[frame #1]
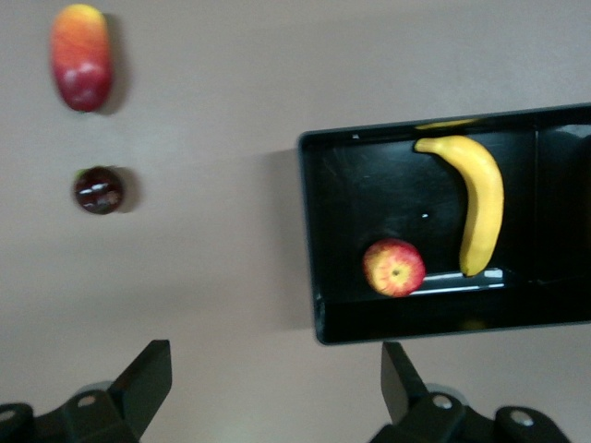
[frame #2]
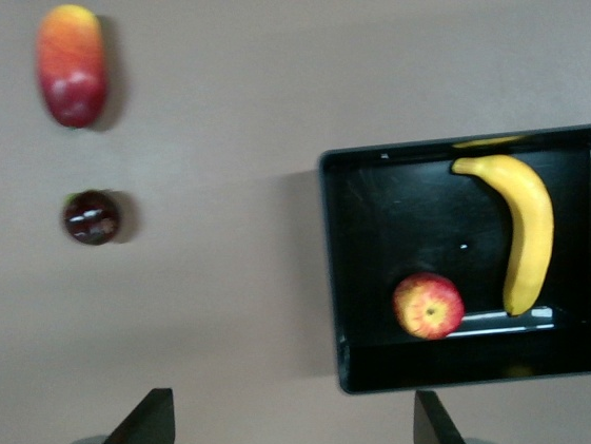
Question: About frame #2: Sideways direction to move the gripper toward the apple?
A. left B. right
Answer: B

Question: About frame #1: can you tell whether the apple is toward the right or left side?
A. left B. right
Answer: B

